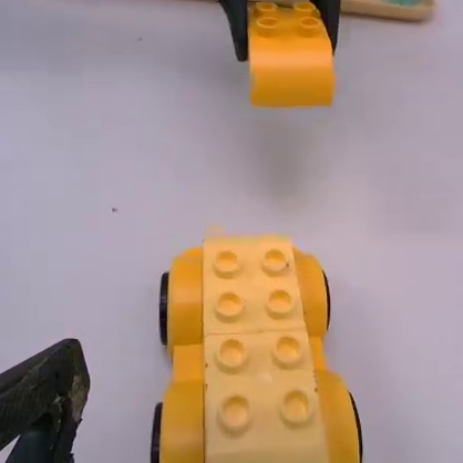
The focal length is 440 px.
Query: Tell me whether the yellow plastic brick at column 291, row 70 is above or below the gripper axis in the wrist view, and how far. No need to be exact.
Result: 46mm up
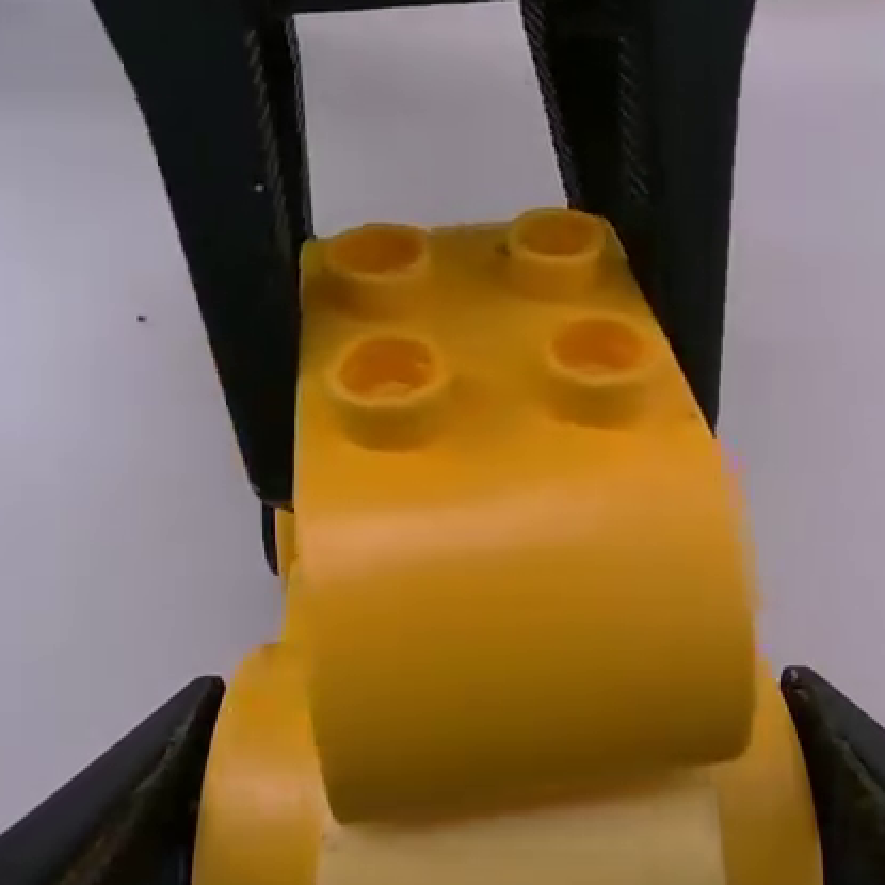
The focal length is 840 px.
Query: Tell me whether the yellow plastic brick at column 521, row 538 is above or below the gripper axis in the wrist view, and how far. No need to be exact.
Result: 37mm up
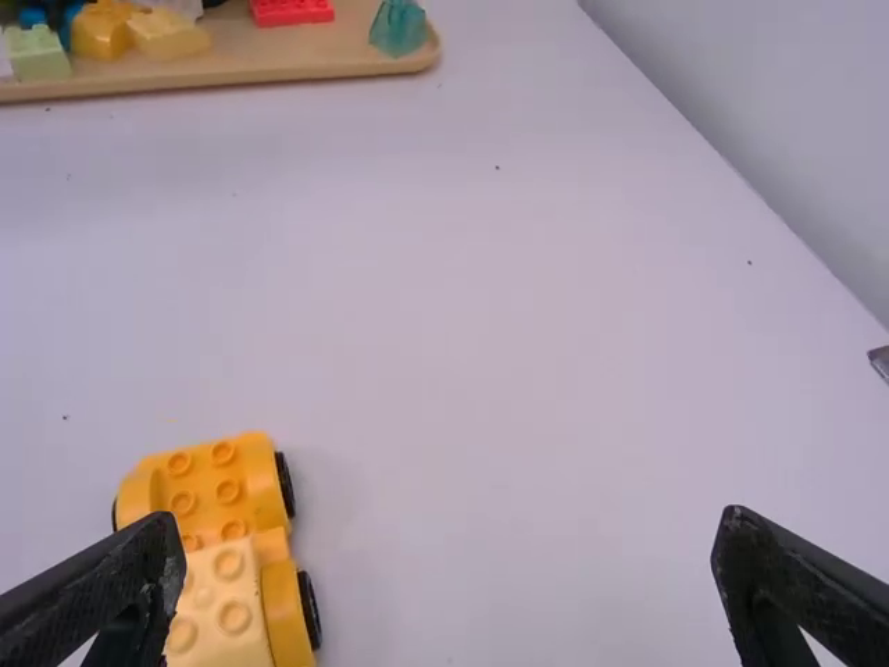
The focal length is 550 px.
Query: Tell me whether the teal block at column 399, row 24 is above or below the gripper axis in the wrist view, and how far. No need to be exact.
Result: 110mm up
